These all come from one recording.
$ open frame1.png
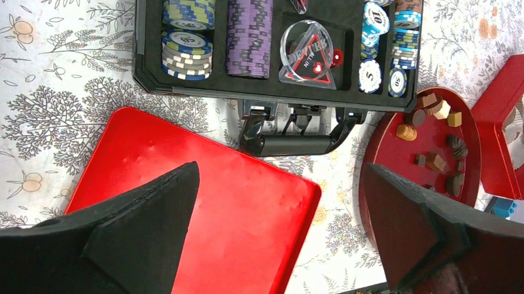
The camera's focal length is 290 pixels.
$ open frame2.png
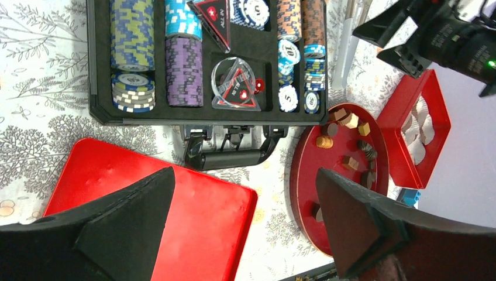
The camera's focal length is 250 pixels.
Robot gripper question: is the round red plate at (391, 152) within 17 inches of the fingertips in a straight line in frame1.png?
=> Yep
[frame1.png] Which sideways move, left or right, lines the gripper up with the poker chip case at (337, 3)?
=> Right
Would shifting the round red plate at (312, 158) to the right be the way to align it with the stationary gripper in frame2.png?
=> Nope
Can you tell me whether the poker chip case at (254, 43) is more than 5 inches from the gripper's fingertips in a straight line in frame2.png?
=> Yep
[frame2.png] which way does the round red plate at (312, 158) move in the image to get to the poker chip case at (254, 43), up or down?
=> Up
